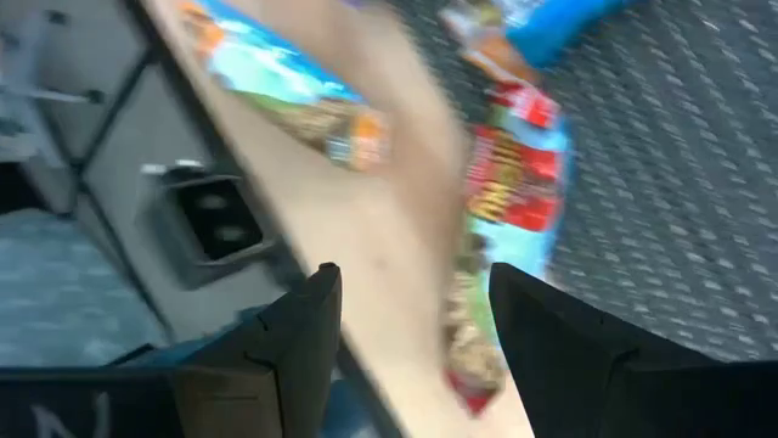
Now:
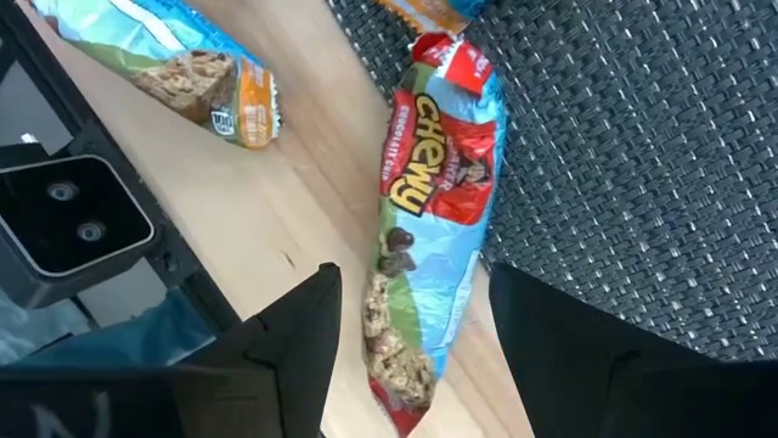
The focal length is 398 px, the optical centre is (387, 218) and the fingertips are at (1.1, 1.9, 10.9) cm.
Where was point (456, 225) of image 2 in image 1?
[528, 231]
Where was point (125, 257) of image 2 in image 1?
[247, 255]
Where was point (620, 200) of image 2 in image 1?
[667, 214]
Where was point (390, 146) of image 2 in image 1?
[473, 169]
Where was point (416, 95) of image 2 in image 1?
[494, 129]
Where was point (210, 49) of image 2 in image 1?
[335, 96]
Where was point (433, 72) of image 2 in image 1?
[508, 111]
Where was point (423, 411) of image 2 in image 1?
[491, 393]
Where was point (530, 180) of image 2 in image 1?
[590, 198]
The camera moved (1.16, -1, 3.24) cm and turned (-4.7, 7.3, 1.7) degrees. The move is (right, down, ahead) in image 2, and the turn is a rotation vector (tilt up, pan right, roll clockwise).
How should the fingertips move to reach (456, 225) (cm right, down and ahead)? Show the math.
In image 1: (528, 231)
Lens distortion: small
With the camera's turn undone = (528, 231) rotated by (4.7, -7.3, -1.7) degrees = (473, 195)
Parallax in y = 195 - 225 = -30 px
Pixels from centre = 195 - 218 = -23 px
Depth = (focal length * move down - pixels from centre * move ahead) / parallax = (398 * (-1) - (-23) * 3.24) / (-30) = (-398 - (-74.52)) / (-30) = -323.48 / (-30) = 10.8 cm
Right of the camera = (x - centre x) * depth / focal length = (456 - 387) * 10.8 / 398 = 1.9 cm
Down from the camera = (y - centre y) * depth / focal length = (225 - 218) * 10.8 / 398 = 0.2 cm
Offset = (right, down, depth) - fingertips = (1.9, 0.2, 10.8) - (1.1, 1.9, 10.9) = (0.8, -1.7, -0.1) cm
Between the fingers? maybe
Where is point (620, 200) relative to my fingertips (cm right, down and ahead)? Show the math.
In image 1: (667, 214)
Lens distortion: small
With the camera's turn undone = (667, 214) rotated by (4.7, -7.3, -1.7) degrees = (597, 176)
Parallax in y = 176 - 200 = -24 px
Pixels from centre = 176 - 218 = -42 px
Depth = (focal length * move down - pixels from centre * move ahead) / parallax = (398 * (-1) - (-42) * 3.24) / (-24) = (-398 - (-136.08)) / (-24) = -261.92 / (-24) = 10.9 cm
Right of the camera = (x - centre x) * depth / focal length = (620 - 387) * 10.9 / 398 = 6.4 cm
Down from the camera = (y - centre y) * depth / focal length = (200 - 218) * 10.9 / 398 = -0.5 cm
Offset = (right, down, depth) - fingertips = (6.4, -0.5, 10.9) - (1.1, 1.9, 10.9) = (5.3, -2.4, 0.0) cm
Between the fingers? no
